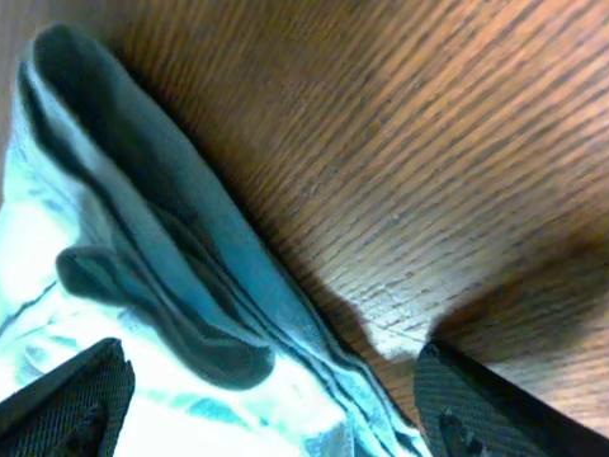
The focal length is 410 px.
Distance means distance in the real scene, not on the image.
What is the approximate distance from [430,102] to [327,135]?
20 mm

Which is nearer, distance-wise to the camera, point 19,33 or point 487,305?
point 487,305

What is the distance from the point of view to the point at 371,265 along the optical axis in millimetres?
90

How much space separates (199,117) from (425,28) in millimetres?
52

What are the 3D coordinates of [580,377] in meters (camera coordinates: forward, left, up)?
(0.079, -0.051, -0.028)

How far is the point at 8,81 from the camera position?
123 mm

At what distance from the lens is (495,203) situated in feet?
0.23

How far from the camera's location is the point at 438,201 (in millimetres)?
75

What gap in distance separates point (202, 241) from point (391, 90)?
0.197 ft

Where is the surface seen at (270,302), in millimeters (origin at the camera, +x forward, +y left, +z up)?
(103, 9, -19)

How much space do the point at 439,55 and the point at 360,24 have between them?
0.044 ft

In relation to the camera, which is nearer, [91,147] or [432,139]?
[432,139]

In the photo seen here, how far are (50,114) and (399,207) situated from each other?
0.281 feet

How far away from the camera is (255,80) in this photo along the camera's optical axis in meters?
0.08

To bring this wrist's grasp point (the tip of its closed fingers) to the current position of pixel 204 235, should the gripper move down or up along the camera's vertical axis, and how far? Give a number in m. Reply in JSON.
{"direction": "up", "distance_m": 0.033}

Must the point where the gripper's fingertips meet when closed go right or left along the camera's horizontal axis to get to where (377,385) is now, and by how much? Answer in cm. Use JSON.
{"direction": "right", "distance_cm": 2.5}

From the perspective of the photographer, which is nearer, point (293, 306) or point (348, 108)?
point (348, 108)

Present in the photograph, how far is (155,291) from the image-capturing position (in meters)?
0.10

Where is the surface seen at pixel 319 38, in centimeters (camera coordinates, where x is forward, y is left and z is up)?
(7.0, -0.2, 3.2)

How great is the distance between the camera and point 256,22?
7.4 cm

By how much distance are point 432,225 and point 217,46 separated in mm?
54

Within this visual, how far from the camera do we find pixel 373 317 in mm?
98

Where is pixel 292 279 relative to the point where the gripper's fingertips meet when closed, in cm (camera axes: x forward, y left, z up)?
(0.7, -0.4, 2.2)

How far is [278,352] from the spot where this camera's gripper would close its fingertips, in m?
0.01

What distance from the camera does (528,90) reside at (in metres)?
0.06
